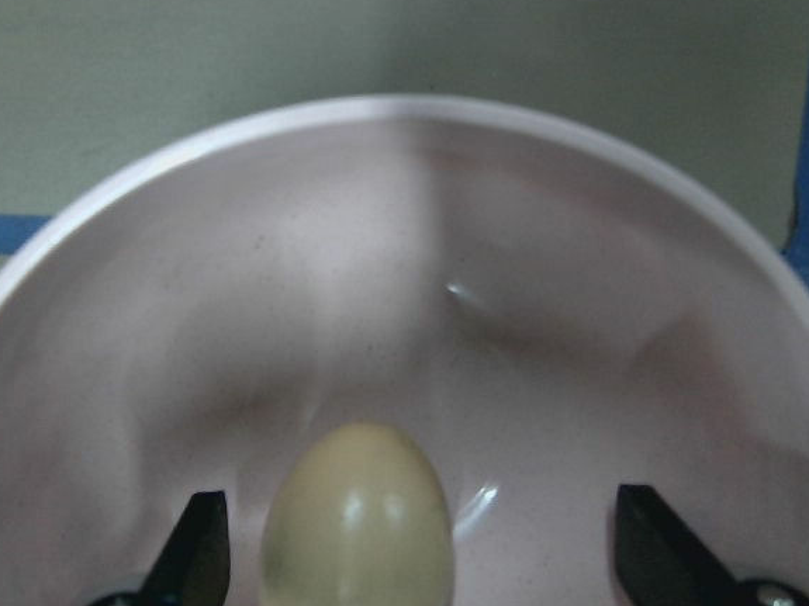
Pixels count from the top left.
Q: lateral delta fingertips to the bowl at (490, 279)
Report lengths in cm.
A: 1.6cm to the right
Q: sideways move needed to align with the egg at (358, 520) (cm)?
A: 1.4cm to the left
